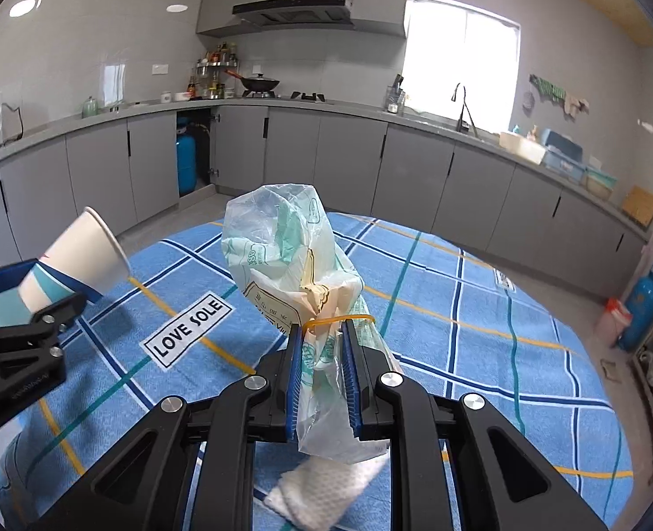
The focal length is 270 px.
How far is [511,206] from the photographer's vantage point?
4.911ft

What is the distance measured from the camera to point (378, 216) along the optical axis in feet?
6.088

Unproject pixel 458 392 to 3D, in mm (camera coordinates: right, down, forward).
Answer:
(119, 114, 206)

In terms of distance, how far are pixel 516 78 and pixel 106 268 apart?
2.659 meters

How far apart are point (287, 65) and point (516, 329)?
8.407 ft

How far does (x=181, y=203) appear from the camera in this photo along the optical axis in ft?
5.893

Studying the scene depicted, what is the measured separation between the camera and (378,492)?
131 millimetres

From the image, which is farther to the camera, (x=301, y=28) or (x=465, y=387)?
(x=301, y=28)

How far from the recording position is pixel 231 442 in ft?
0.171

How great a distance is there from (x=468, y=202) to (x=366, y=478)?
181.3 cm

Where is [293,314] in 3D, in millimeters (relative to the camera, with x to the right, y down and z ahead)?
(-15, 23, 127)

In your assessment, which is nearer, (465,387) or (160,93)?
(465,387)

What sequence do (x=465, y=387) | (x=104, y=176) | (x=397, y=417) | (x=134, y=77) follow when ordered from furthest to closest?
1. (x=134, y=77)
2. (x=104, y=176)
3. (x=465, y=387)
4. (x=397, y=417)

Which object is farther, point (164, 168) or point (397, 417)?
point (164, 168)

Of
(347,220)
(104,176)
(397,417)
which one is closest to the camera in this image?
(397,417)

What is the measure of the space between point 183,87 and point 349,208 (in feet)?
6.230

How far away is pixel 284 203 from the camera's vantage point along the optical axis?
0.481 feet

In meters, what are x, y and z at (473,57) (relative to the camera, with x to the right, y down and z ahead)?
(1.219, -1.678, 1.494)

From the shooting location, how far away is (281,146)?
179.2cm

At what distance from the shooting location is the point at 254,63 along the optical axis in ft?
6.529

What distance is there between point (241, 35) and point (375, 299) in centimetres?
288.2

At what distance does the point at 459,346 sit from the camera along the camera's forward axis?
25.4 cm

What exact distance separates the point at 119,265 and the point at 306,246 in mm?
145
